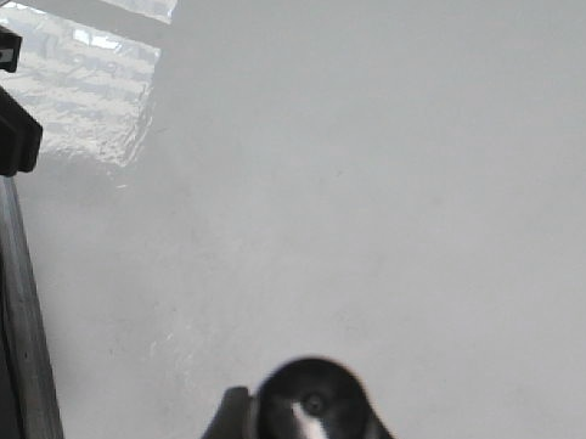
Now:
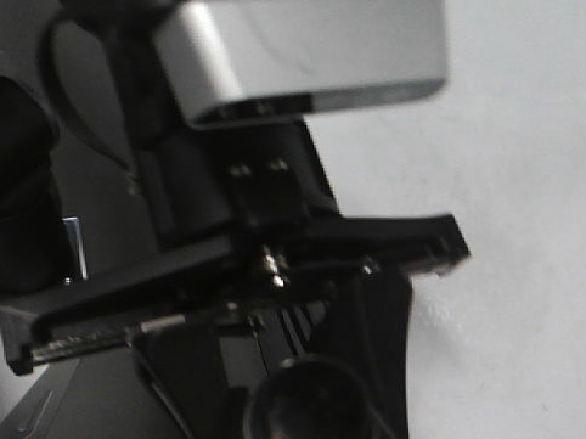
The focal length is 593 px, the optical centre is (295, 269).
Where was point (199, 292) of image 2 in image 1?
moved
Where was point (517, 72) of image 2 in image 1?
[255, 212]
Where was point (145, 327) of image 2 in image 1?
moved
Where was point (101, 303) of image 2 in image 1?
moved
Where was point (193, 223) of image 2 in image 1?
out of view
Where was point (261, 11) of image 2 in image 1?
moved
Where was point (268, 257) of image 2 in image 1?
out of view
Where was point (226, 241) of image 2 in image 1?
out of view
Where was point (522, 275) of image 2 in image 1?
hidden
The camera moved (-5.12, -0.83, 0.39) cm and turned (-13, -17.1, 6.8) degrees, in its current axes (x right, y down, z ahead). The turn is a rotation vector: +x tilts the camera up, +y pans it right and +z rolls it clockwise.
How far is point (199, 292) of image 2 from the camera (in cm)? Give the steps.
Match in image 1: it moved, so can't triangulate
Depth ≈ 18.6 cm
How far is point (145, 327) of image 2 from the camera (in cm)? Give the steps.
Match in image 1: it moved, so can't triangulate
Depth ≈ 17.9 cm
